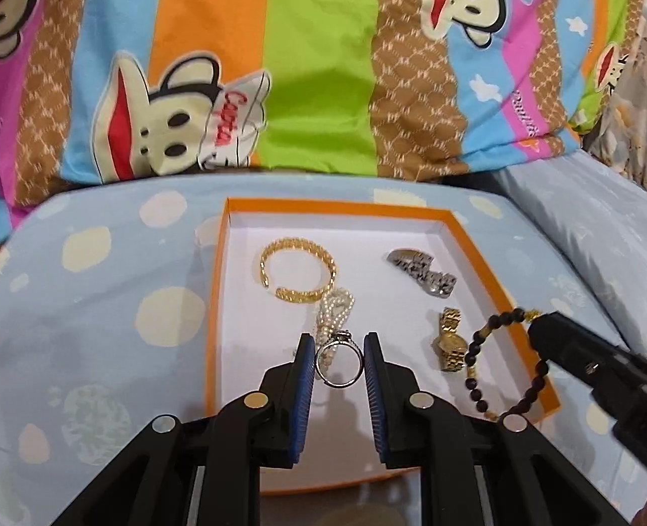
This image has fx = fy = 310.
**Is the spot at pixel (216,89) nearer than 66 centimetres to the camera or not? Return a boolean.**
true

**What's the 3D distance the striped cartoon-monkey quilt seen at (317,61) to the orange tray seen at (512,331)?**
Around 34.6 centimetres.

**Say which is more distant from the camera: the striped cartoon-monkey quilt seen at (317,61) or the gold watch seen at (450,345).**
The farther one is the striped cartoon-monkey quilt.

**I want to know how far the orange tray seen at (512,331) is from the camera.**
19.3 centimetres from the camera.

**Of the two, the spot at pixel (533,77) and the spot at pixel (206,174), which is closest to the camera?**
The spot at pixel (206,174) is nearer the lens.

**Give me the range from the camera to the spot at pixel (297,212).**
Approximately 25.3 centimetres.

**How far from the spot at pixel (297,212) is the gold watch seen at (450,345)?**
15.7 centimetres or so.

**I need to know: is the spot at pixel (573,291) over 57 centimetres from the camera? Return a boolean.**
false

